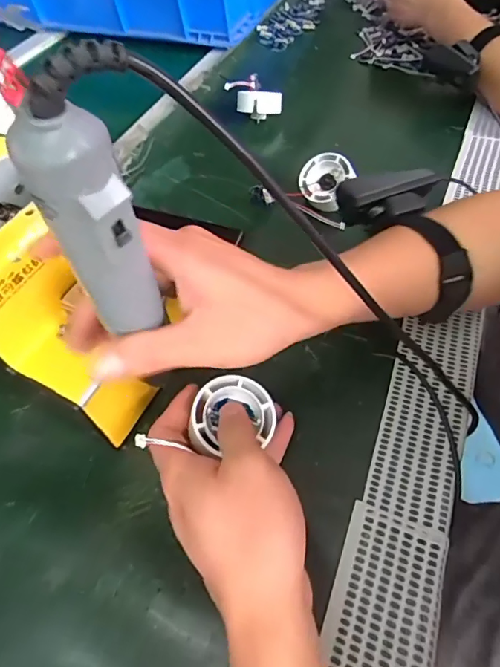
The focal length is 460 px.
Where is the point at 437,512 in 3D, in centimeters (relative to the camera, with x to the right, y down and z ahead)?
(11.7, 10.7, 30.4)

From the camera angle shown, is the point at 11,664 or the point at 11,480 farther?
the point at 11,480

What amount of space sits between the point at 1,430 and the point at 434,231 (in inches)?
13.51

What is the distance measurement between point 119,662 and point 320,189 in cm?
38.4

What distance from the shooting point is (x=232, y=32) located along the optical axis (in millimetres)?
644

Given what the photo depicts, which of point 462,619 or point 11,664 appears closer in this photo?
point 11,664

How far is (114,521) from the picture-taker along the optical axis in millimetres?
324

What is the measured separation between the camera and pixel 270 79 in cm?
60.3

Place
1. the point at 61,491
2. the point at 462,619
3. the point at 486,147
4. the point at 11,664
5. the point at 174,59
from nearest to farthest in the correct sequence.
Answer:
1. the point at 11,664
2. the point at 61,491
3. the point at 462,619
4. the point at 486,147
5. the point at 174,59

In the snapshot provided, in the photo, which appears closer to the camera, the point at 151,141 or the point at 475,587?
the point at 475,587

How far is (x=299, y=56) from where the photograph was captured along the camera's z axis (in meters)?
0.637

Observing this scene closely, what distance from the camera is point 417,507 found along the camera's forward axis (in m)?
0.307

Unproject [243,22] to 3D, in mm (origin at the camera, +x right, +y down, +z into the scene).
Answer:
(-11, -488, 658)

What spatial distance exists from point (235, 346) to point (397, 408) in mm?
145

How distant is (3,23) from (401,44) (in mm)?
727

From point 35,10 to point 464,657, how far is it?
105.4 centimetres

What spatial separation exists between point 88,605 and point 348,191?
0.992ft

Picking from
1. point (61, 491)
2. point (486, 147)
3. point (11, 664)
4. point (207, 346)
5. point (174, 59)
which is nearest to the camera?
point (207, 346)

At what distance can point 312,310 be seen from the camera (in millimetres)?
265

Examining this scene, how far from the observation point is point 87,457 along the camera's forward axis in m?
0.348

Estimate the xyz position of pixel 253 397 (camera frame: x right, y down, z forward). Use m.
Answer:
(0.003, 0.040, 0.322)

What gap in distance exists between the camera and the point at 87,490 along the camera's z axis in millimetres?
336

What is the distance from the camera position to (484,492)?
40.77 inches
